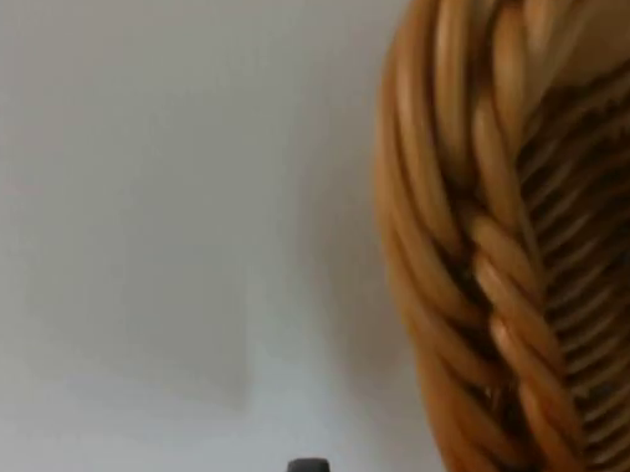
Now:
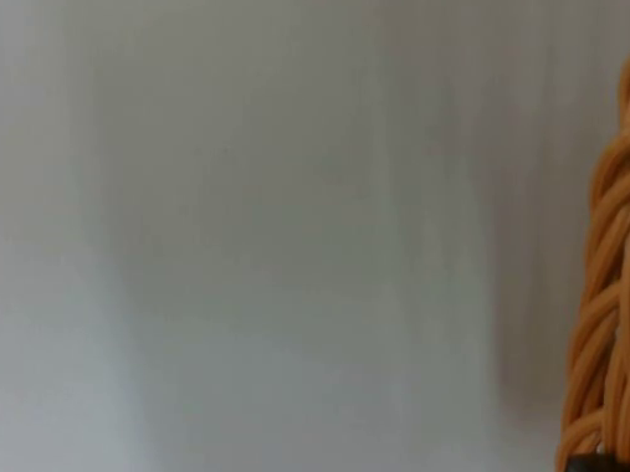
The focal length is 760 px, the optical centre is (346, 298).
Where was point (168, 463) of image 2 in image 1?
out of view
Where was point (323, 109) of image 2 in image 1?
[108, 337]
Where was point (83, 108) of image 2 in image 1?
out of view
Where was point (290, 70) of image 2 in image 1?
[70, 291]
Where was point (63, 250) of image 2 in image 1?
out of view
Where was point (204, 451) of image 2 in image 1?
out of view
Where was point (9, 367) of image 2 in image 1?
out of view
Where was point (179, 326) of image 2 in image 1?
out of view
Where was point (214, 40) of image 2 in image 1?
out of view
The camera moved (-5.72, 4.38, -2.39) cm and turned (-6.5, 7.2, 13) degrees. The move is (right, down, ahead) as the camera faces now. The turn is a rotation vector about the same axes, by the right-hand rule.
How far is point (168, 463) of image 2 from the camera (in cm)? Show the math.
Same point in image 1: out of view, so can't triangulate
Estimated depth ≈ 17.3 cm
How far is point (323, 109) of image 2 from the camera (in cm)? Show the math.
Same point in image 1: (108, 337)
Lens distortion: small
With the camera's turn undone = (108, 337) rotated by (6.5, -7.2, -13) degrees = (6, 317)
Parallax in x = 6 − 323 = -317 px
Pixels from centre = 6 − 346 = -340 px
Depth = (focal length × move right − pixels from centre × move ahead) / parallax = (760 × (-5.72) − (-340) × (-2.39)) / (-317) = (-4347.2 − 812.6) / (-317) = -5159.8 / (-317) = 16.3 cm
